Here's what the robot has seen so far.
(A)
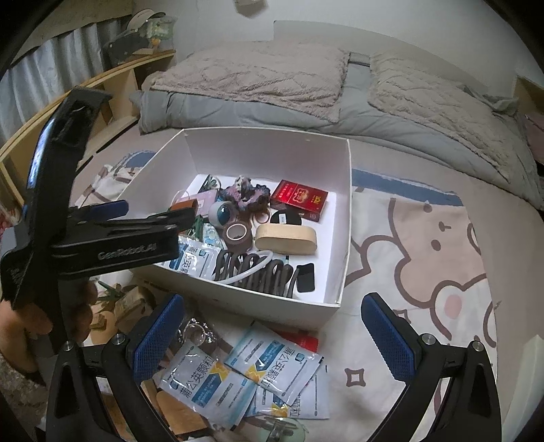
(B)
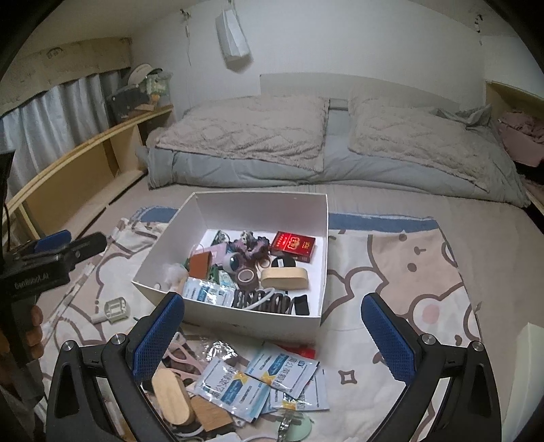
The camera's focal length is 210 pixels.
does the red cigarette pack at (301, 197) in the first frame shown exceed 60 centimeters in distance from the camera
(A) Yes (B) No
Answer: B
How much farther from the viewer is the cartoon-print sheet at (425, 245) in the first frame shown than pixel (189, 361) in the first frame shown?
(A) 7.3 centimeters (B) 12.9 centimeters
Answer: B
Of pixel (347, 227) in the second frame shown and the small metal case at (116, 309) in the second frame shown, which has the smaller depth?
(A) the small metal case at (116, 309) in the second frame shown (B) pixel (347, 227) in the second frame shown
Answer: A
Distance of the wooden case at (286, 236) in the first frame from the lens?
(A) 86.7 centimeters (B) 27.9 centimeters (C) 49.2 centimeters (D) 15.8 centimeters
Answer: B
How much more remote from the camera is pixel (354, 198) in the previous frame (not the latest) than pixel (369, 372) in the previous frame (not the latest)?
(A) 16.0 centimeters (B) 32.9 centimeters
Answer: A
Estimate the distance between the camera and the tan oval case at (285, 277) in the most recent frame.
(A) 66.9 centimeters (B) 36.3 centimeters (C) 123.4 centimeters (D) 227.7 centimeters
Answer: B
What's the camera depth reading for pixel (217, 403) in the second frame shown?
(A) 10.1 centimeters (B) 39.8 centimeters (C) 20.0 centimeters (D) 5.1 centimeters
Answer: C
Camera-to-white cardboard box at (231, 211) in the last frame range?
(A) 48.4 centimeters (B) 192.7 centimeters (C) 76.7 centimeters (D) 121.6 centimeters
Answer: A
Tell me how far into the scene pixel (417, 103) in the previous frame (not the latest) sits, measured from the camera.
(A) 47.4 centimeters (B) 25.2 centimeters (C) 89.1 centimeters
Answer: A
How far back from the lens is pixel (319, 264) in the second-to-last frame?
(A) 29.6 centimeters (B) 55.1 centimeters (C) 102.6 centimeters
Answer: A
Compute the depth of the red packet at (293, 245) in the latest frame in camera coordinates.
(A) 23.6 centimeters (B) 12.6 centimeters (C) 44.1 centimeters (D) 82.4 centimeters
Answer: C
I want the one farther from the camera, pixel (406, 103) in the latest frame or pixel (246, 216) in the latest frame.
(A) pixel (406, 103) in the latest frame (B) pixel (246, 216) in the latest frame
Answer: A
